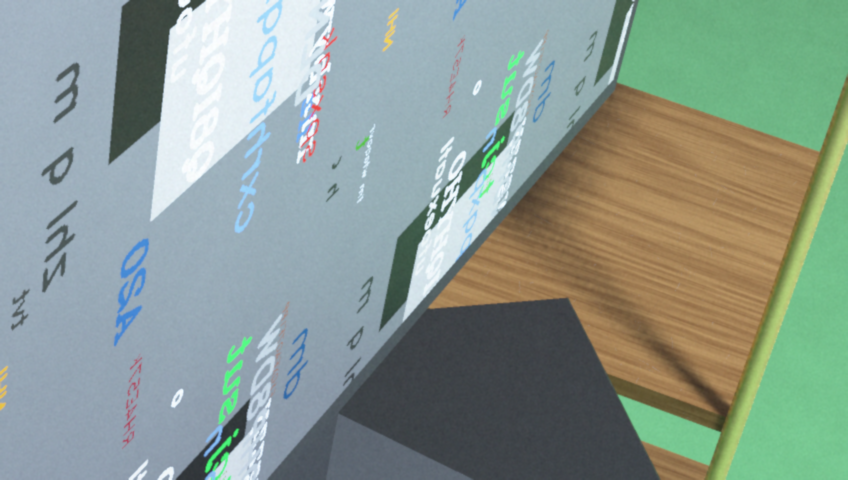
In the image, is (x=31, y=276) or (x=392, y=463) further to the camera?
(x=392, y=463)

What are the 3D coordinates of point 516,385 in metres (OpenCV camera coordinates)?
(0.041, 0.065, 0.941)

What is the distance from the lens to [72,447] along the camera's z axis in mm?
531

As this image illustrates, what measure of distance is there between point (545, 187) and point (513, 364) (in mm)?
458

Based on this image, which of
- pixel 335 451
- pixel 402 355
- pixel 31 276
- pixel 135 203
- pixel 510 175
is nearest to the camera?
pixel 31 276

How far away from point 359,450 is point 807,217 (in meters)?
0.37

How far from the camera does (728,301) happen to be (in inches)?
52.63

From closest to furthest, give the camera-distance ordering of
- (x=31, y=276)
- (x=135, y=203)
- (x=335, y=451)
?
(x=31, y=276) → (x=135, y=203) → (x=335, y=451)

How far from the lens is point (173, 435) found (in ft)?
1.95

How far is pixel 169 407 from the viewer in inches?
22.93

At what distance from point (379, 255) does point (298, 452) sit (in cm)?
7.4

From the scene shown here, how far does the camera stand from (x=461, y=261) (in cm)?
80.6

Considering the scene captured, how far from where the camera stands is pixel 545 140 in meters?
0.84

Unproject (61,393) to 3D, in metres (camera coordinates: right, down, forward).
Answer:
(-0.088, 0.037, 0.511)

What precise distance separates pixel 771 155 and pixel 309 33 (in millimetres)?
949

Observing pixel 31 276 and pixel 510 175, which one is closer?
pixel 31 276

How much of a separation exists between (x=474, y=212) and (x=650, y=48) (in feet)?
6.56

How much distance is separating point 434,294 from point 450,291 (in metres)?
0.51

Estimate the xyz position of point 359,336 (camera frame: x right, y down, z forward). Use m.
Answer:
(-0.022, 0.033, 0.722)

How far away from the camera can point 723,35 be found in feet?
9.22

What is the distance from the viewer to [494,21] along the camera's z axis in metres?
0.71

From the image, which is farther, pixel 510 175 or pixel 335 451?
pixel 335 451

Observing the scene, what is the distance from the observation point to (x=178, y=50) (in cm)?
49.0
